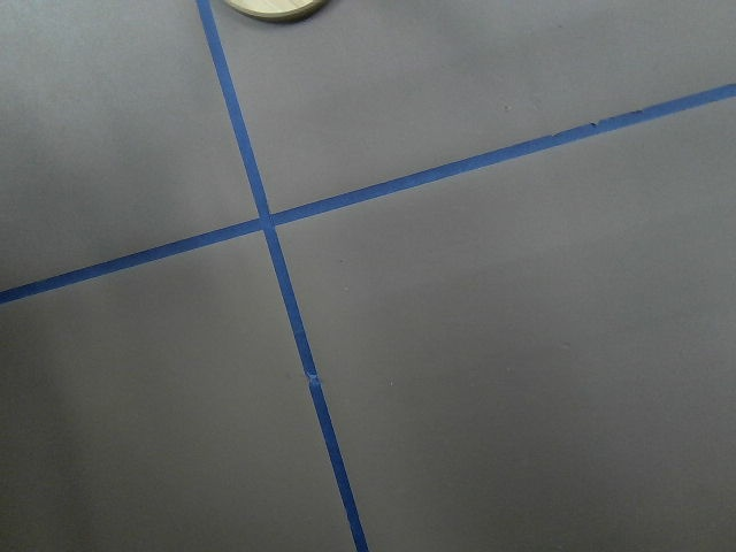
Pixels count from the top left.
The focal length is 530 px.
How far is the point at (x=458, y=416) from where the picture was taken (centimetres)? 43.0 centimetres
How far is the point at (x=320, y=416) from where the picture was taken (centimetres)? 43.7 centimetres
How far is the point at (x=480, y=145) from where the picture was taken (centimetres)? 41.1 centimetres
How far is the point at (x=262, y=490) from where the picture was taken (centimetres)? 44.4 centimetres
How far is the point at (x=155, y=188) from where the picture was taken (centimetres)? 42.8 centimetres
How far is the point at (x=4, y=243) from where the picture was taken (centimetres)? 44.0 centimetres
